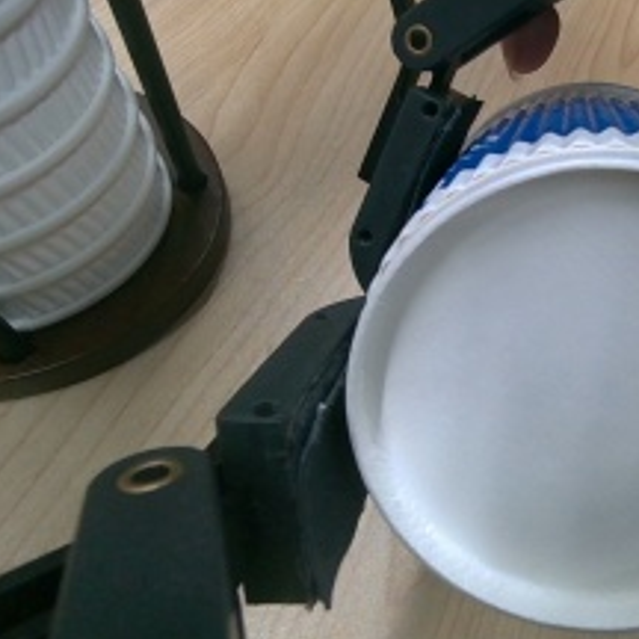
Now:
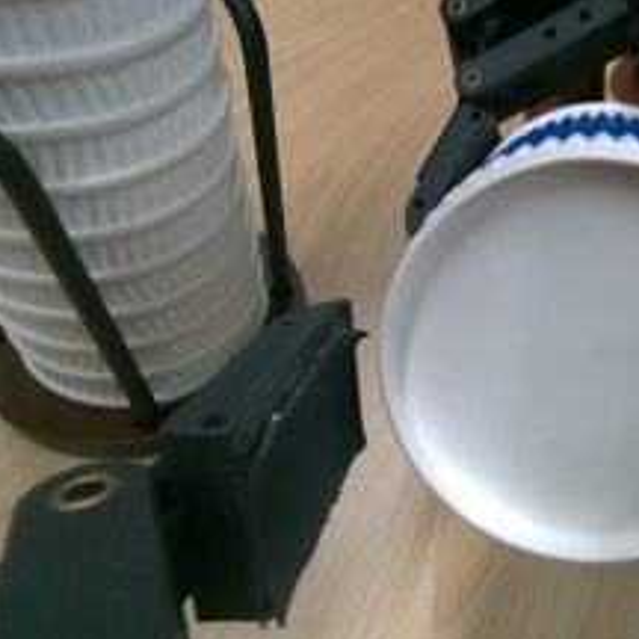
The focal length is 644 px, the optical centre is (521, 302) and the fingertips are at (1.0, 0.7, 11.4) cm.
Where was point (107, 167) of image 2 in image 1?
out of view
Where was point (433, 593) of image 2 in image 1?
[387, 566]
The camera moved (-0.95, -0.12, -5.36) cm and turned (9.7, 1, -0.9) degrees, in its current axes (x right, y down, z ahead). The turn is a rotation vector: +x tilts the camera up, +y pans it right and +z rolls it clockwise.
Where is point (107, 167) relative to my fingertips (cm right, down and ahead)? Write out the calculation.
Same point in image 1: out of view, so can't triangulate
Depth by eye ≈ 14.5 cm
Right of the camera = (x − centre x) × depth / focal length = (107 − 521) × 14.5 / 644 = -9.3 cm
Down from the camera = (y − centre y) × depth / focal length = (167 − 302) × 14.5 / 644 = -3.0 cm
From the fingertips = (right, down, depth) − fingertips = (-9.3, -3.0, 14.5) − (1.0, 0.7, 11.4) = (-10.3, -3.7, 3.1) cm
If I closed now, would that point be between the fingertips? no
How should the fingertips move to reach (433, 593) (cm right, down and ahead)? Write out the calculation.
Same point in image 1: (387, 566)
Lens distortion: small
With the camera's turn undone = (387, 566) rotated by (-9.7, -1, 0.9) degrees = (357, 703)
Disparity in y = 703 − 593 = 110 px
Pixels from centre = 703 − 302 = 401 px
Depth = (focal length × move down − pixels from centre × move ahead) / disparity = (644 × (-0.12) − 401 × (-5.36)) / 110 = (-77.28 − (-2149.36)) / 110 = 2072.08 / 110 = 18.8 cm
Right of the camera = (x − centre x) × depth / focal length = (433 − 521) × 18.8 / 644 = -2.6 cm
Down from the camera = (y − centre y) × depth / focal length = (593 − 302) × 18.8 / 644 = 8.5 cm
From the fingertips = (right, down, depth) − fingertips = (-2.6, 8.5, 18.8) − (1.0, 0.7, 11.4) = (-3.6, 7.8, 7.4) cm
If I closed now, would that point be between the fingertips? no
